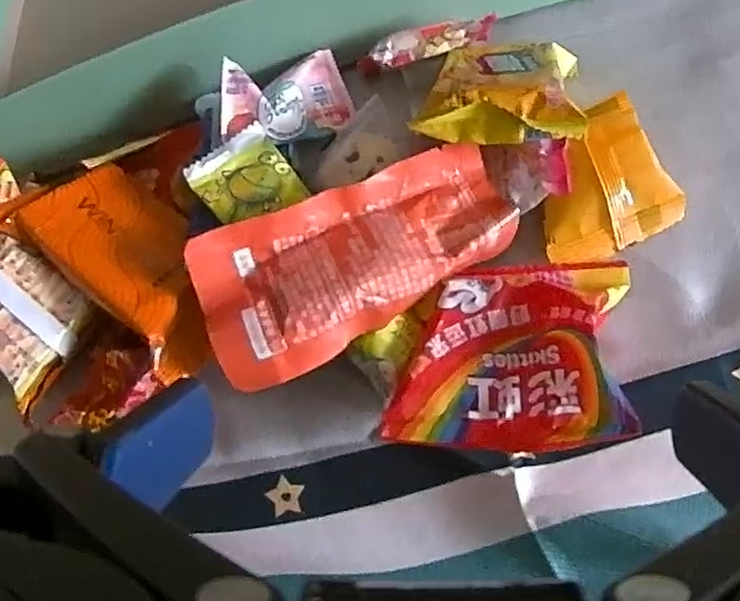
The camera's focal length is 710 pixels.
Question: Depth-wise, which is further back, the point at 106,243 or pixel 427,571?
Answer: point at 106,243

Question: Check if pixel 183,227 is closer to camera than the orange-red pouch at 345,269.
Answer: no

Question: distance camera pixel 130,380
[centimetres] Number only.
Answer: 27.1

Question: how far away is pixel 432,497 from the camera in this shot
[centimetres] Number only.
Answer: 24.8

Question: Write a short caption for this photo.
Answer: A colourful pile of wrapped sweets and snacks lies in front of a gripper.

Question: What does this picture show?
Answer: It shows an assortment of brightly coloured snack and candy packets, including a red Skittles bag and a coral pouch, on a grey surface with dark gripper parts at the bottom of the view.

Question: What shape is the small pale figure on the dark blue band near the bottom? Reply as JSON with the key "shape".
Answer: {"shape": "five-pointed star"}

